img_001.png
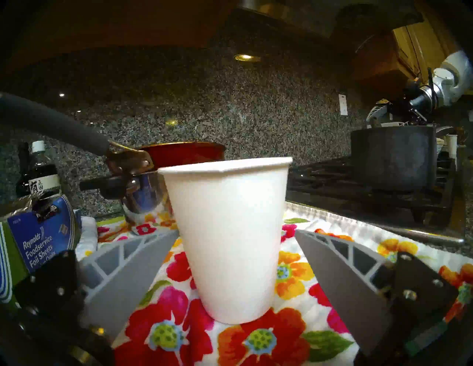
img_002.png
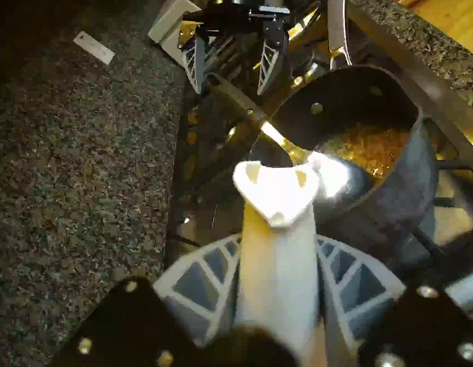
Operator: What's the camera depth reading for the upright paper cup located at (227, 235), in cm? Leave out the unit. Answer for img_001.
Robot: 8.2
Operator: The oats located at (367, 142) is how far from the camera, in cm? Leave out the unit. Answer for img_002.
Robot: 25.8
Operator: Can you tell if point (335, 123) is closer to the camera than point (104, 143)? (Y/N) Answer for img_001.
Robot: N.
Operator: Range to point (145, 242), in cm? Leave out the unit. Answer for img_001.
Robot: 8.5
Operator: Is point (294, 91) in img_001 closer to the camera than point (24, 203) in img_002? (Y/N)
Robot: N.
